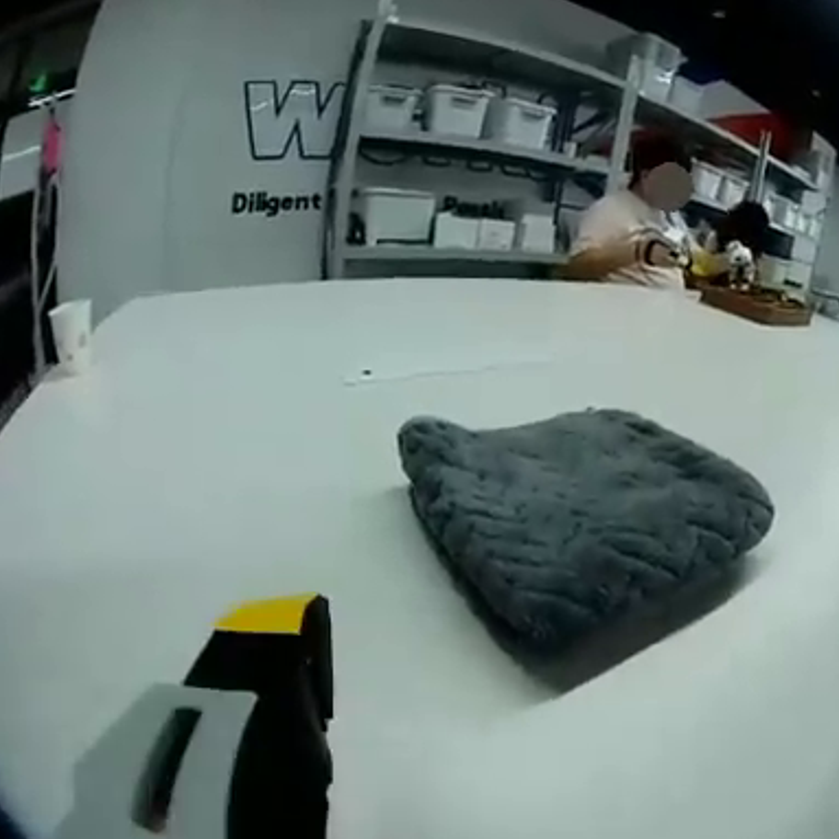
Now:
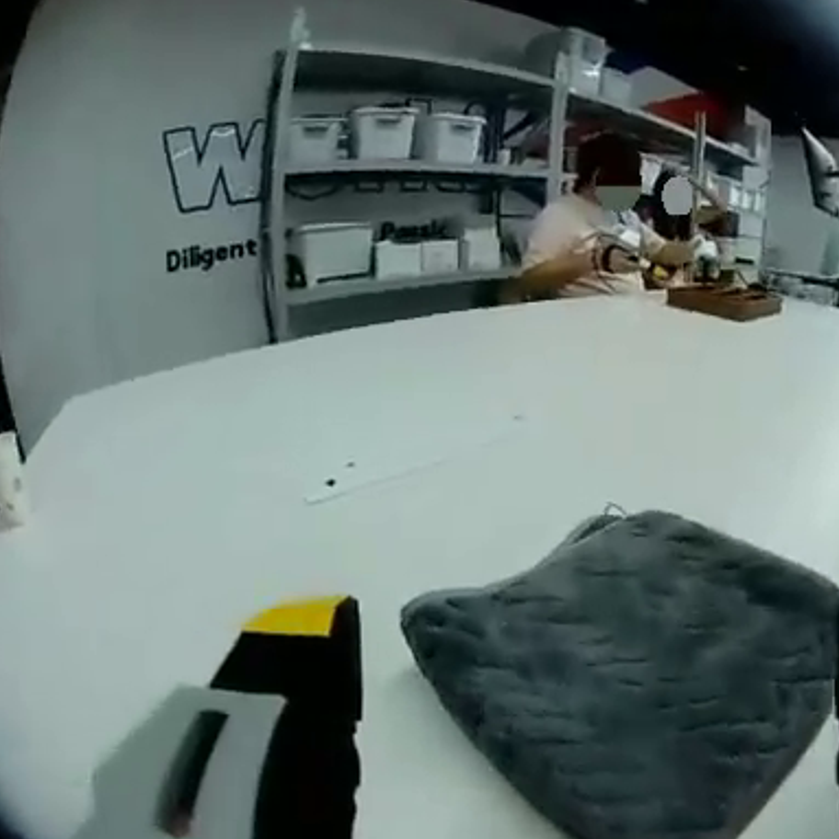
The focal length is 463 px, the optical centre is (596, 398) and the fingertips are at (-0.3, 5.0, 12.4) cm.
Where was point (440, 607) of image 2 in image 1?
[429, 424]
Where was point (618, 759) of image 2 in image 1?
[528, 534]
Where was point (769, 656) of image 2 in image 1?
[677, 503]
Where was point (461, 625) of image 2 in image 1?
[441, 437]
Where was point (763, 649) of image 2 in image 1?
[674, 498]
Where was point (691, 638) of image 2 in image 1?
[620, 482]
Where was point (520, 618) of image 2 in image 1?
[487, 446]
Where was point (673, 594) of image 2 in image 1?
[614, 456]
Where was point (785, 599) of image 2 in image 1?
[707, 476]
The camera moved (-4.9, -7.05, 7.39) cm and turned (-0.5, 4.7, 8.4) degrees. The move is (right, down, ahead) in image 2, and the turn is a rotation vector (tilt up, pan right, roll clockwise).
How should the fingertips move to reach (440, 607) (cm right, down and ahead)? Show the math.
Same point in image 1: (429, 424)
Lens distortion: too large to triangulate
Depth ~ 19.7 cm
Right of the camera ~ -7.5 cm
Down from the camera ~ 10.0 cm
From the fingertips = (right, down, depth) - fingertips = (-7.5, 10.0, 19.7) - (-0.3, 5.0, 12.4) = (-7.2, 5.0, 7.3) cm
If I closed now, would that point be between the fingertips? no
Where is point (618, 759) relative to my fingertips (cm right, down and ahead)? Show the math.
Same point in image 1: (528, 534)
Lens distortion: too large to triangulate
Depth ~ 14.0 cm
Right of the camera ~ 0.9 cm
Down from the camera ~ 14.1 cm
From the fingertips = (right, down, depth) - fingertips = (0.9, 14.1, 14.0) - (-0.3, 5.0, 12.4) = (1.2, 9.1, 1.6) cm
If I closed now, would that point be between the fingertips? no
